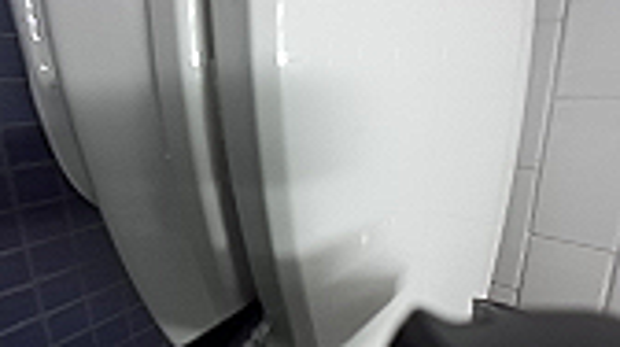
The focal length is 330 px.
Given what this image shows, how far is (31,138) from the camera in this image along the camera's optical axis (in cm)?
40.0

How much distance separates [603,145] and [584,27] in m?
0.125

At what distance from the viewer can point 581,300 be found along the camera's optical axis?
37.9cm

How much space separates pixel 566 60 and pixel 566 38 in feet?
0.078

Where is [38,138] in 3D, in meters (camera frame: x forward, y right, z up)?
(0.405, -0.328, 0.055)

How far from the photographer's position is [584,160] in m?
0.357

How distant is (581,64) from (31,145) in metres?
0.635

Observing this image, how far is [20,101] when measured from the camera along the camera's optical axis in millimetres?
389

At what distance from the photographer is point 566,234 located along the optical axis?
1.242ft

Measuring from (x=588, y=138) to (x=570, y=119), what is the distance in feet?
0.087

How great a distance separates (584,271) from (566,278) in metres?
0.021

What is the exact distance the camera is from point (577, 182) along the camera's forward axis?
36.5 cm

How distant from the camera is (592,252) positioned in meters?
0.365

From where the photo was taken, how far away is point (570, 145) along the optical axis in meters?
0.364

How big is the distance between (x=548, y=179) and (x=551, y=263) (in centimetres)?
10.2

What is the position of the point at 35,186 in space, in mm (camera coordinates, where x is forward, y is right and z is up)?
(408, -336, -4)

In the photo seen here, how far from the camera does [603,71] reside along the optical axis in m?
0.338

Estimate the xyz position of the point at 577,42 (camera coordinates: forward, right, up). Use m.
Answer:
(0.349, 0.289, 0.150)
